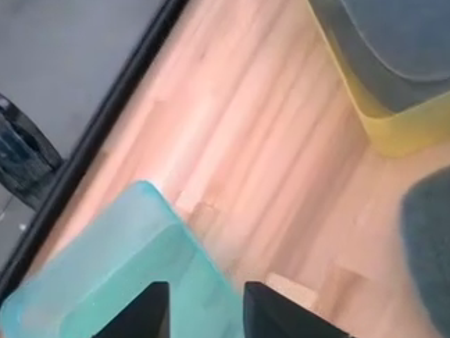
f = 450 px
What is the Euclidean distance from the gripper fingertips to the teal tray near (x=95, y=292)?
Answer:
I'd put it at 0.349 m.
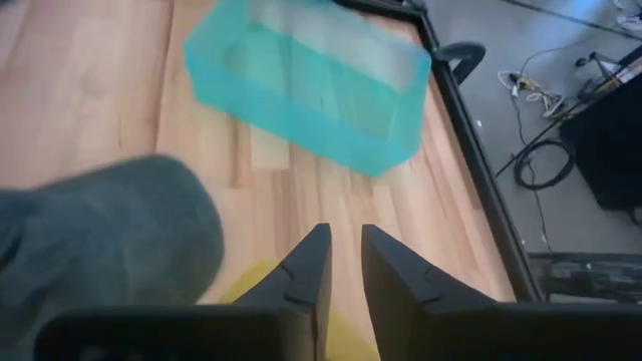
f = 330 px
What is the Euclidean distance from the gripper fingertips to the hat near (x=101, y=241)?
Answer:
I'd put it at 0.193 m.
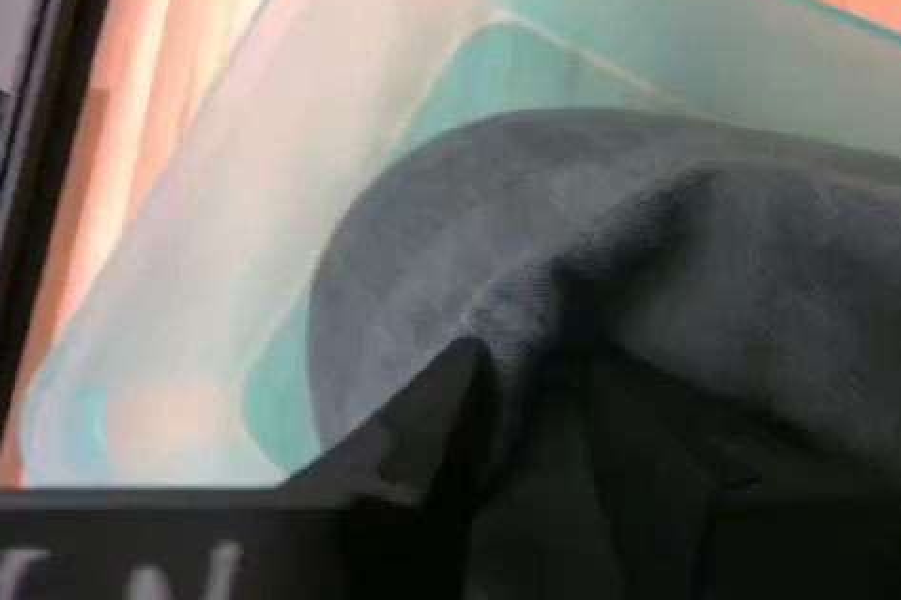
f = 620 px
What is the Euclidean distance from the gripper fingertips to the gray hat near (x=722, y=277)?
Answer:
I'd put it at 0.036 m.
